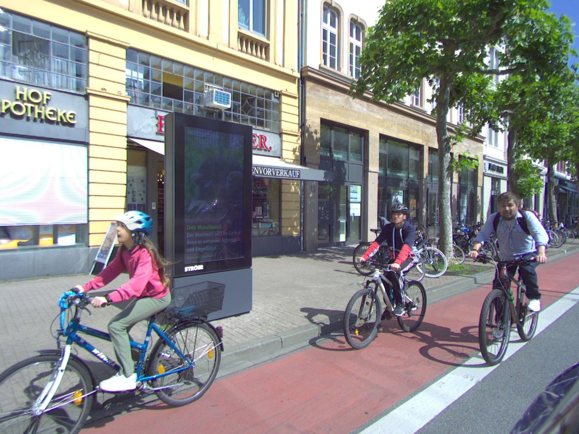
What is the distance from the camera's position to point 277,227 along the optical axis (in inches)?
476

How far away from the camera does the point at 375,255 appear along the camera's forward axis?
4779 millimetres

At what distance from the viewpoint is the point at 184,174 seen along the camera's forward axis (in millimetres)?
4321

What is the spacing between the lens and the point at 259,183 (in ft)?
42.3

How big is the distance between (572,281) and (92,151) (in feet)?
36.6

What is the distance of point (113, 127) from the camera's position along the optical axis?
7952 millimetres

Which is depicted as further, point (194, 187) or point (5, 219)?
point (5, 219)

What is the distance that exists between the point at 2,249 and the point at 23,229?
58cm

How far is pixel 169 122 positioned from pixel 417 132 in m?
15.6

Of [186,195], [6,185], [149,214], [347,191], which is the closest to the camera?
[149,214]

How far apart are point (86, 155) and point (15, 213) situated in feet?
5.89

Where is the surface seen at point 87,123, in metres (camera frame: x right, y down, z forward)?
(-4.44, -1.96, 7.64)

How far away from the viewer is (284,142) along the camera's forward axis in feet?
38.6

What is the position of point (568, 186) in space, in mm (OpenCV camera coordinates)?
(29288, -3129, 40407)

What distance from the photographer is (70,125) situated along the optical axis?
291 inches

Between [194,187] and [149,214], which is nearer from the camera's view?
[149,214]

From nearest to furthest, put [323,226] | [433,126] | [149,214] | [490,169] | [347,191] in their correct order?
[149,214]
[347,191]
[323,226]
[433,126]
[490,169]

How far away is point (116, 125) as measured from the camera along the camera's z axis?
7.99m

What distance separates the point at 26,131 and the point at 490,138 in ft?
87.3

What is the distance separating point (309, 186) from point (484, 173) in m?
16.6

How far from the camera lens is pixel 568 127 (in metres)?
17.4

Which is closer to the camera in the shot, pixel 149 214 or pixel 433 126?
pixel 149 214

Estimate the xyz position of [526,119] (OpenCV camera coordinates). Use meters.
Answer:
(9.02, -3.60, 14.49)
